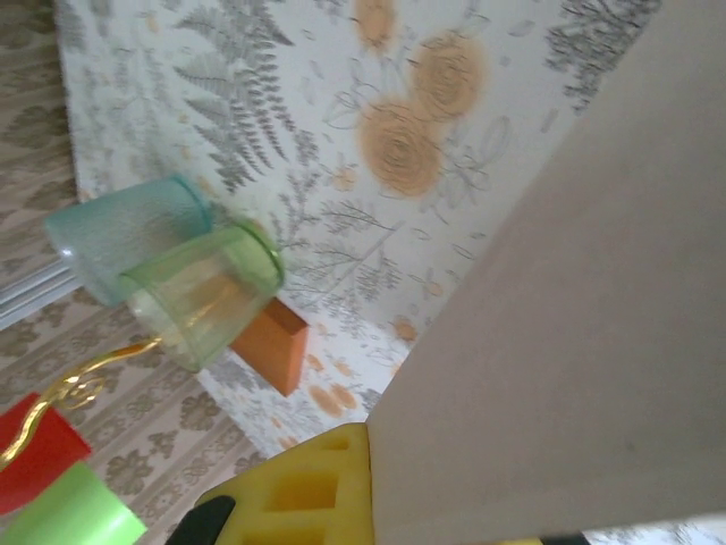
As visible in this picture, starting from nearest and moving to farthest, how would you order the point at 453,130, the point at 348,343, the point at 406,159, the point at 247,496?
1. the point at 247,496
2. the point at 453,130
3. the point at 406,159
4. the point at 348,343

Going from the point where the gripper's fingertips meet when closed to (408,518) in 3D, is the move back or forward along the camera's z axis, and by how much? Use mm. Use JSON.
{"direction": "back", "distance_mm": 35}

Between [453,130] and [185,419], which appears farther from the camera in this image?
[185,419]

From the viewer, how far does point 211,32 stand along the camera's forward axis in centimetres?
24.2

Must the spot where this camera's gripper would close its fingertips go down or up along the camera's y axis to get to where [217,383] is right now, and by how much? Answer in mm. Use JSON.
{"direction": "down", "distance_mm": 128}

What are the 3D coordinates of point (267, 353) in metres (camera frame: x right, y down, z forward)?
(-0.090, 0.074, 0.401)

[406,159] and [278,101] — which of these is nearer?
[406,159]

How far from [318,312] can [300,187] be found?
0.355 feet

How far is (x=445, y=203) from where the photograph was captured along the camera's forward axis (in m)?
0.206

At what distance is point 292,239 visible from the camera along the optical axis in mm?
305

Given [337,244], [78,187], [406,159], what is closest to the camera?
[406,159]

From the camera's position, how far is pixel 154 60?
29.1 cm

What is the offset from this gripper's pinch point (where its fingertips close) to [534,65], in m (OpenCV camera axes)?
(0.056, -0.106, 0.056)

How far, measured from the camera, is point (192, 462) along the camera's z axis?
73.4 centimetres

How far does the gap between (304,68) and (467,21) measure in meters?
0.089

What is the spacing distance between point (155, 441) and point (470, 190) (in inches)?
28.66

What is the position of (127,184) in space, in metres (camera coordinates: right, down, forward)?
(-0.239, -0.088, 0.440)

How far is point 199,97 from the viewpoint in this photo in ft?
0.925

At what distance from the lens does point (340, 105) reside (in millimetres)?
213

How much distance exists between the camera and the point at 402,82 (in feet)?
0.608

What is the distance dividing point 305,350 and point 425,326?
15.7 centimetres

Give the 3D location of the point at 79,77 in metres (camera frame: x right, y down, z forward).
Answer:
(-0.246, -0.167, 0.376)

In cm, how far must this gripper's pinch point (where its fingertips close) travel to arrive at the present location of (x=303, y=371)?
33.9

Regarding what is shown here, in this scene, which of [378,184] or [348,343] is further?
[348,343]

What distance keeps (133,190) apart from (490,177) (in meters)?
0.274

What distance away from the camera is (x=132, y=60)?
309mm

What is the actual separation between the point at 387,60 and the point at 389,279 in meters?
0.122
